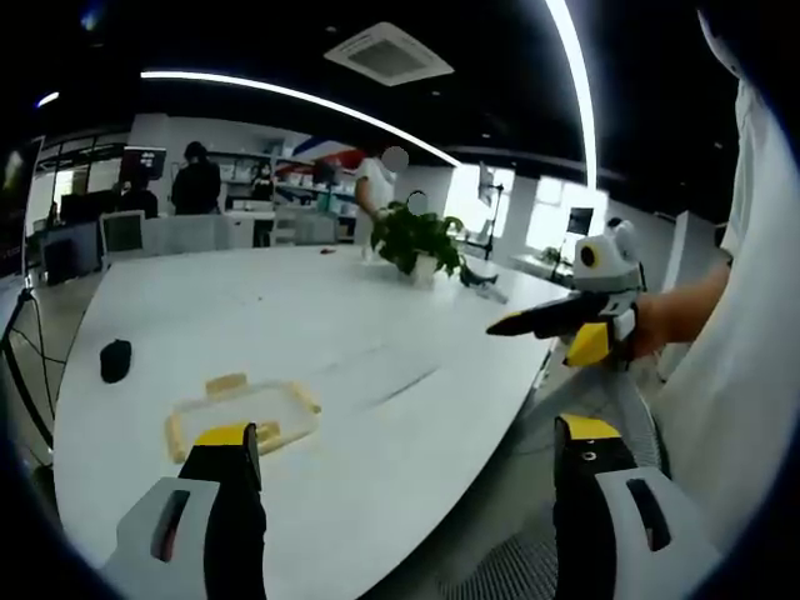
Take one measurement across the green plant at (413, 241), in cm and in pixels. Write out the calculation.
Real size ≈ 31.7 cm
Edges: (374, 230), (458, 254)
Size in pixels = sqrt((458 - 374)^2 + (254 - 230)^2) = 87 px
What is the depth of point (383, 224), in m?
0.929
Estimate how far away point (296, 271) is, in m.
0.850
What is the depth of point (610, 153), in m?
2.907
